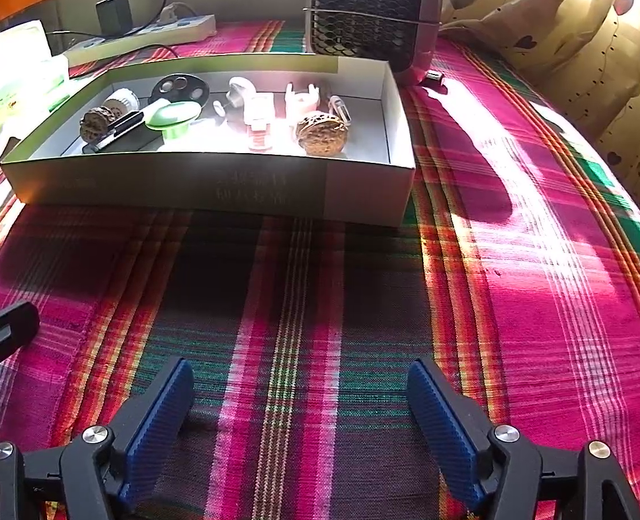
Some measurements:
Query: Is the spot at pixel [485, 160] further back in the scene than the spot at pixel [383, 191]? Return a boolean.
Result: true
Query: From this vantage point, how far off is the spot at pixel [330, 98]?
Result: The distance between the camera and the spot at pixel [330, 98] comes out to 22.6 cm.
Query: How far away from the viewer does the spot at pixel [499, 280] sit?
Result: As far as I can tell, the spot at pixel [499, 280] is 15.2 cm from the camera.
